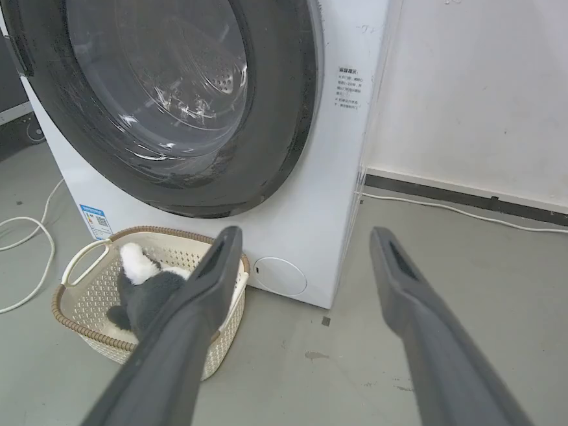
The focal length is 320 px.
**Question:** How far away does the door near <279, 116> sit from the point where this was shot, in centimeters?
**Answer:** 39.1 centimeters, roughly.

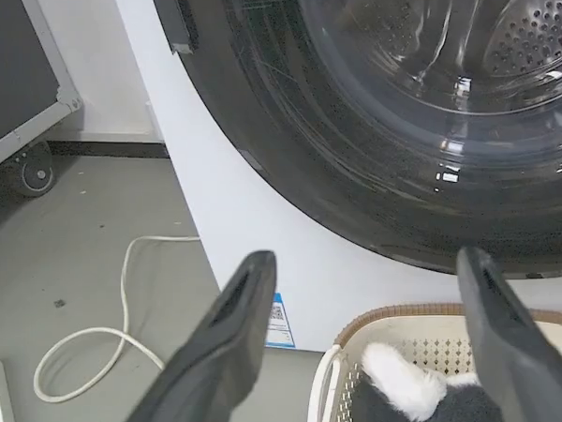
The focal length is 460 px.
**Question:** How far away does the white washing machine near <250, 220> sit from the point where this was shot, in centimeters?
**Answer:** 50.0 centimeters, roughly.

